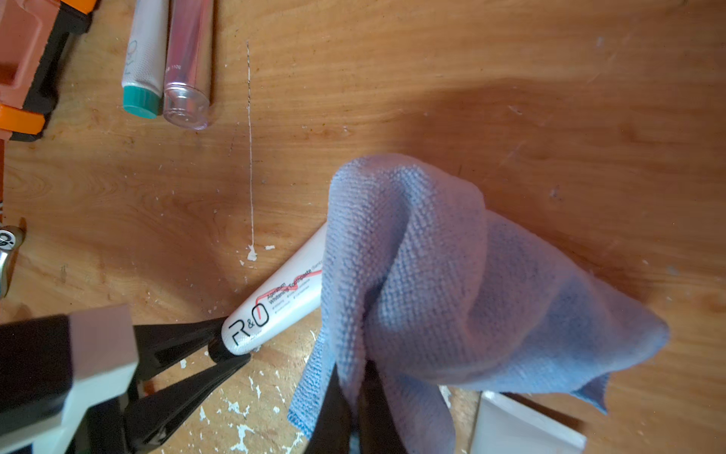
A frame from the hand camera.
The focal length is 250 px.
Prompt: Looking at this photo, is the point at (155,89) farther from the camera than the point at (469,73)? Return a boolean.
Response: true

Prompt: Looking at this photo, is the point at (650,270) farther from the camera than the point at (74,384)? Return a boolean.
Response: true

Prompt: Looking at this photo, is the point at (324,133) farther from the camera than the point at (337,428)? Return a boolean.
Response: true

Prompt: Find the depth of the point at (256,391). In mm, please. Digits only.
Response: 225

